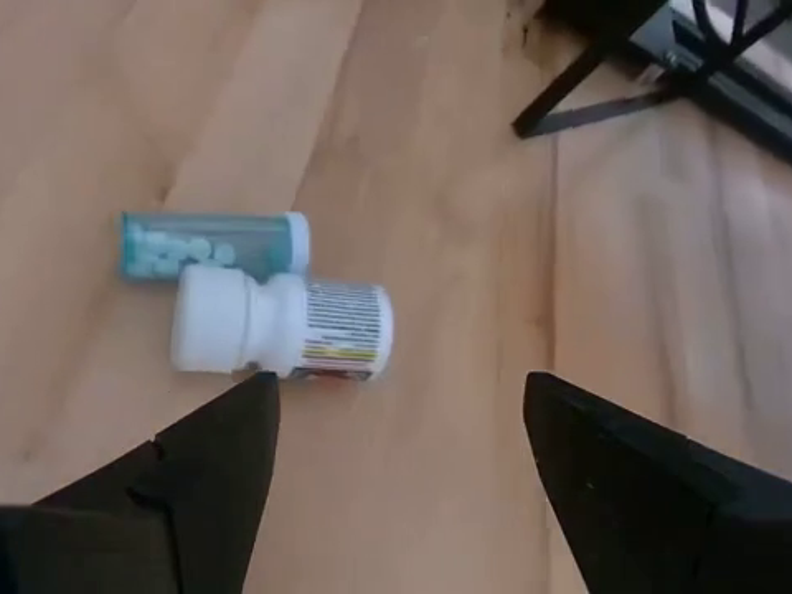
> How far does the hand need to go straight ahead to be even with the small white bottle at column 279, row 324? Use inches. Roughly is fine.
Around 2 in to go.
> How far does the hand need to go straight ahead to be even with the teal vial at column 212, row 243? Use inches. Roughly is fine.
Around 3 in to go.
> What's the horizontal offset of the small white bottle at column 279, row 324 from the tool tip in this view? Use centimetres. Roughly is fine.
3 cm to the left, roughly.
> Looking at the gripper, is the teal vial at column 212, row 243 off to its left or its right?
Left.
